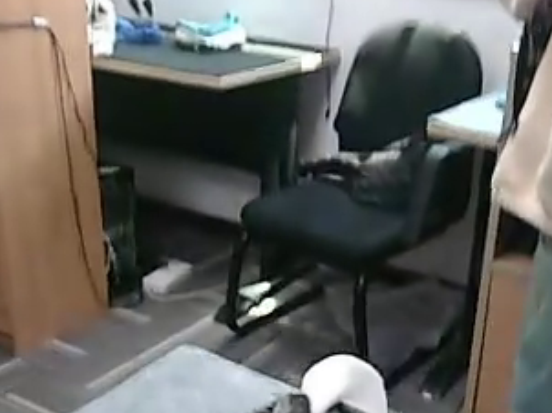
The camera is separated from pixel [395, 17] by 2.3 m.
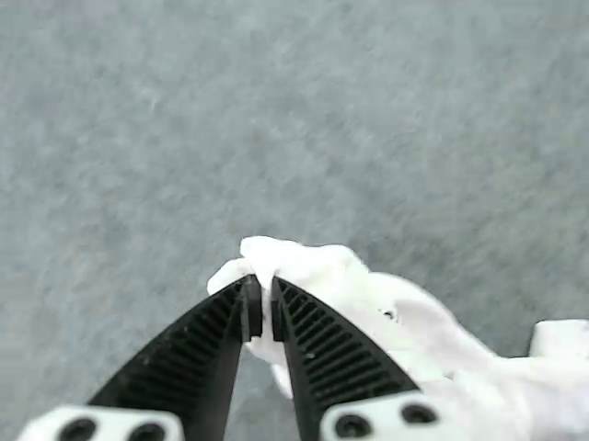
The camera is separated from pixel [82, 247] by 0.3 m.
